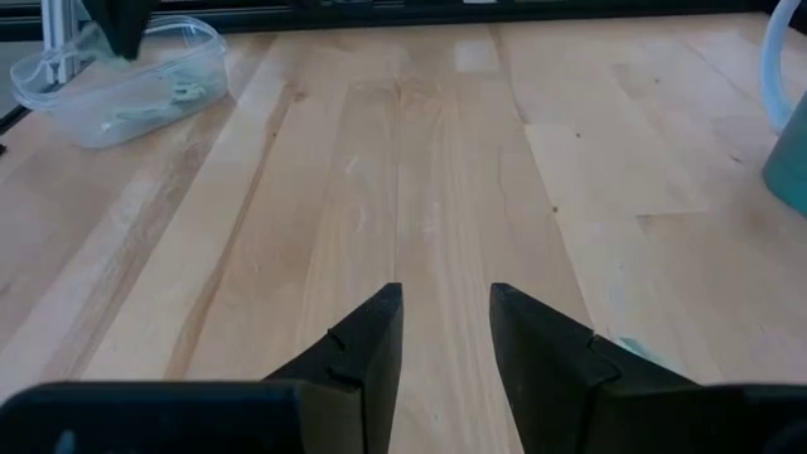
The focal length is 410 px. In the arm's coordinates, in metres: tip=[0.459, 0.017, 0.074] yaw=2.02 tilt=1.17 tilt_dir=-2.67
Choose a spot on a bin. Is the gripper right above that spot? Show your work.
Bin: at (120, 82)
Spot straight below the gripper: (443, 418)
Offset right in the image ≈ -0.226 m
Offset up in the image ≈ 0.227 m
Image right, in the arm's axes = (cos(yaw), sin(yaw)) = (cos(2.02), sin(2.02)) = (-0.434, 0.901)
Image up, in the arm's axes = (-sin(yaw), cos(yaw)) = (-0.901, -0.434)
Move = offset right × image right + offset up × image up = -0.226 × (-0.434, 0.901) + 0.227 × (-0.901, -0.434) = (-0.106, -0.302) m
New position = tip + move = (0.459, 0.017) + (-0.106, -0.302) = (0.353, -0.285) m
Length of the move = √((-0.106)² + (-0.302)²) = 0.320 m
Lined up (within 0.02 m)? 0.320 ≥ 0.02, so no
